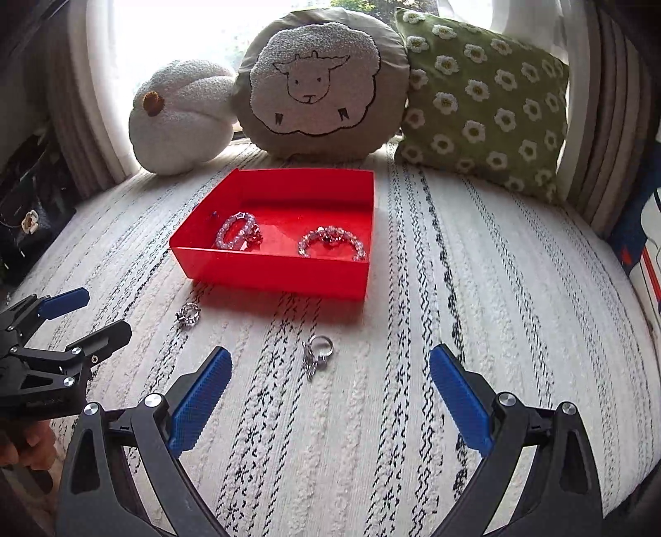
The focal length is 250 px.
Along the camera's viewing axis, the point at <291, 379> is 0.190 m out.
The point at <181, 164> sits 0.483 m from the camera.
Measured point to point, the point at <125, 372> and the point at <291, 379> are 0.179 m apart.
The distance between the camera and the point at <132, 292> comes out to 0.258 m.
From where the picture was taken, the point at <191, 292> is about 0.256 m away.
The point at <346, 85> sits 0.349 m from the camera.
Of the point at <125, 372> and the point at <158, 288>, the one nearer the lens is the point at <125, 372>.
Taking depth into account, the point at <132, 292> and the point at <181, 164> are 0.371 m apart.
